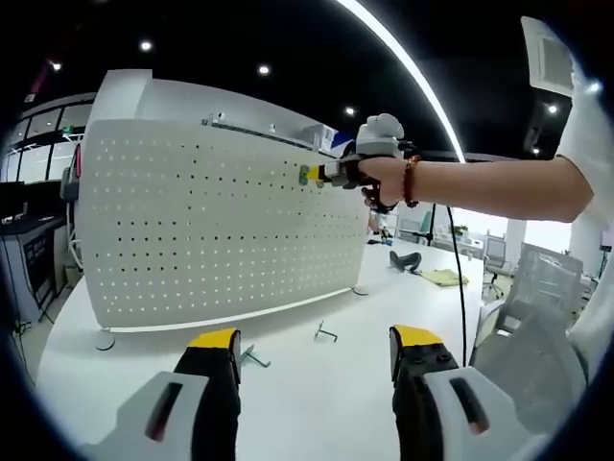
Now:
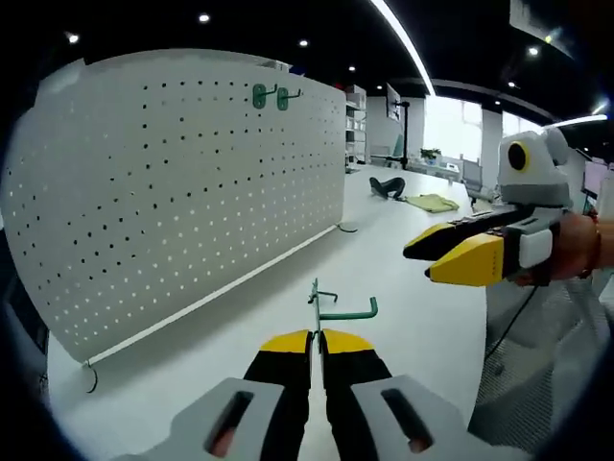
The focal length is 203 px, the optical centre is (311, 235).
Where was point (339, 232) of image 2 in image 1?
[352, 294]
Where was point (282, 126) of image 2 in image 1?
[319, 201]
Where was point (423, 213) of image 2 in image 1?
[431, 286]
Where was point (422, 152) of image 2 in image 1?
[450, 228]
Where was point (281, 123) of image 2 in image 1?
[318, 198]
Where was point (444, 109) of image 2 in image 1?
hidden
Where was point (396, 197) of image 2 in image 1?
[412, 270]
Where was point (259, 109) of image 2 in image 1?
[303, 185]
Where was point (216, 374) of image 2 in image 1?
hidden
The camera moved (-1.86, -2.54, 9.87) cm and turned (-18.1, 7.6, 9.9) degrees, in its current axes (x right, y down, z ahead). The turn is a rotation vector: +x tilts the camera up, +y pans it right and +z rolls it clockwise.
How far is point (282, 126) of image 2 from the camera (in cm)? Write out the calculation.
Same point in image 1: (319, 201)
Lens distortion: too large to triangulate
Depth ≈ 32.0 cm
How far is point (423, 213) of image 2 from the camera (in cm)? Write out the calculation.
Same point in image 1: (431, 286)
Lens distortion: too large to triangulate
Depth ≈ 67.8 cm
